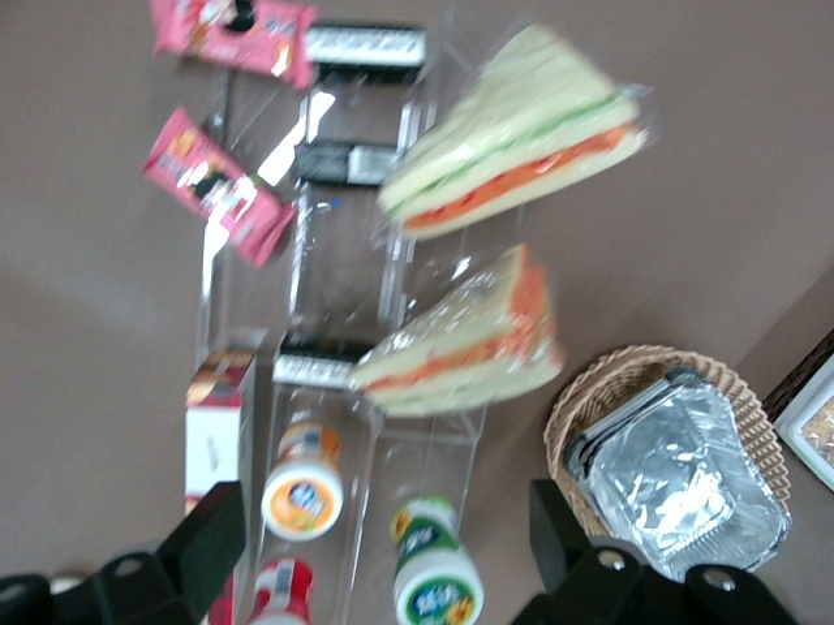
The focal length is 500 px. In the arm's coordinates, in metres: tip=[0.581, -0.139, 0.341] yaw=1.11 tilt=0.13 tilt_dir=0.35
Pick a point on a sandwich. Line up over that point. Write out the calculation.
Sandwich: pixel (463, 347)
Where the gripper would land: (380, 292)
Error right in the picture ~ 0.043 m
Error up in the picture ~ 0.008 m, ignoring height (the point only appears below the landing spot because of the viewpoint)
Picture right, in the arm's axes = (cos(yaw), sin(yaw)) = (cos(1.11), sin(1.11)) = (0.445, 0.896)
Picture up, in the arm's axes = (-sin(yaw), cos(yaw)) = (-0.896, 0.445)
Move = error right * picture right + error up * picture up = 0.043 * (0.445, 0.896) + 0.008 * (-0.896, 0.445) = (0.012, 0.042) m
Target = tip + move = (0.581, -0.139) + (0.012, 0.042) = (0.593, -0.097) m
Length of the move = sqrt(0.012**2 + 0.042**2) = 0.044 m
Lined up before moving (within 0.02 m)? 0.044 >= 0.02, so no
